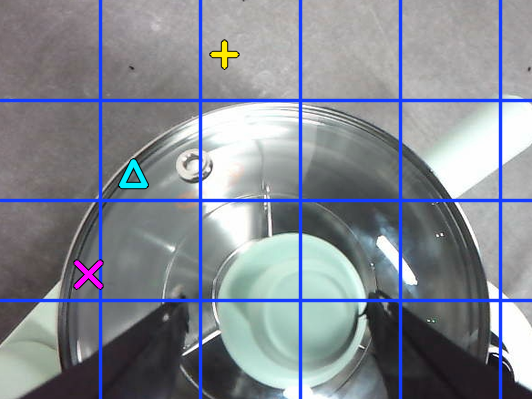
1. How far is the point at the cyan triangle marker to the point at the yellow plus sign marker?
Somewhere around 20.3 cm.
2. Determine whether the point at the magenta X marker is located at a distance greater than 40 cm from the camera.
No.
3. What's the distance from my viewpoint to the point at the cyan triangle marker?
Roughly 15.2 cm from the viewpoint.
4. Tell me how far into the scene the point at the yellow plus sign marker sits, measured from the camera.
32.6 cm from the camera.
